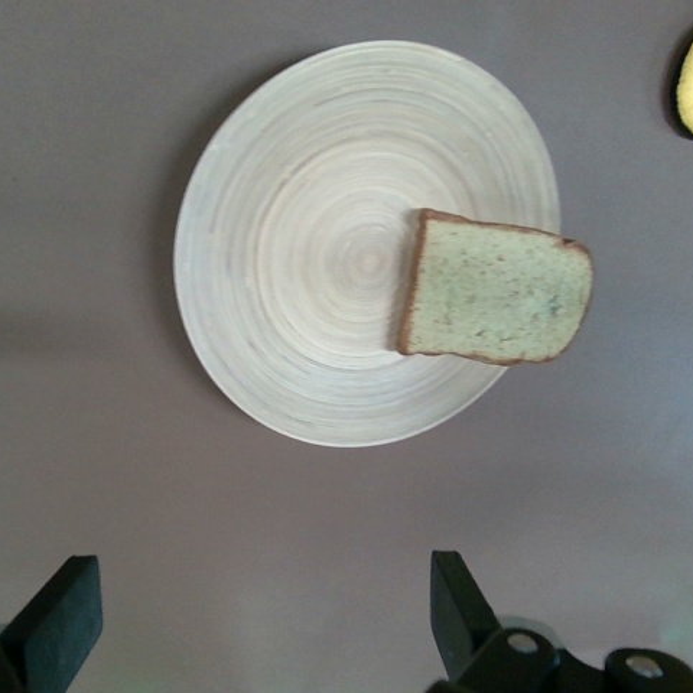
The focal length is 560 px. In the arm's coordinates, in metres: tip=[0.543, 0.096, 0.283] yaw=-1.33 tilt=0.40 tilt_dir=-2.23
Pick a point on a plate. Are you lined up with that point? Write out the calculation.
Plate: pixel (377, 130)
Spot straight below the gripper: (195, 308)
Gap right in the image ≈ 0.140 m
Gap up in the image ≈ 0.112 m
Image right, in the arm's axes = (cos(yaw), sin(yaw)) = (cos(-1.33), sin(-1.33)) = (0.238, -0.971)
Image up, in the arm's axes = (-sin(yaw), cos(yaw)) = (0.971, 0.238)
Move = gap right × image right + gap up × image up = 0.140 × (0.238, -0.971) + 0.112 × (0.971, 0.238) = (0.142, -0.109) m
Goal = tip + move = (0.543, 0.096) + (0.142, -0.109) = (0.685, -0.013) m
Distance to move = √(0.142² + (-0.109)²) = 0.179 m
Lined up (within 0.02 m)? 0.179 ≥ 0.02, so no
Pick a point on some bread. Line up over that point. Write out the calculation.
Bread: pixel (498, 292)
Spot straight below the gripper: (195, 308)
Gap right in the image ≈ 0.233 m
Gap up in the image ≈ -0.007 m (as if seen from straight overhead; perspective puts the point's pixel above the landing spot)
Image right, in the arm's axes = (cos(yaw), sin(yaw)) = (cos(-1.33), sin(-1.33)) = (0.238, -0.971)
Image up, in the arm's axes = (-sin(yaw), cos(yaw)) = (0.971, 0.238)
Move = gap right × image right + gap up × image up = 0.233 × (0.238, -0.971) + (-0.007) × (0.971, 0.238) = (0.049, -0.228) m
Goal = tip + move = (0.543, 0.096) + (0.049, -0.228) = (0.592, -0.132) m
Distance to move = √(0.049² + (-0.228)²) = 0.233 m
Lined up to begin with (within 0.02 m)? 0.233 ≥ 0.02, so no
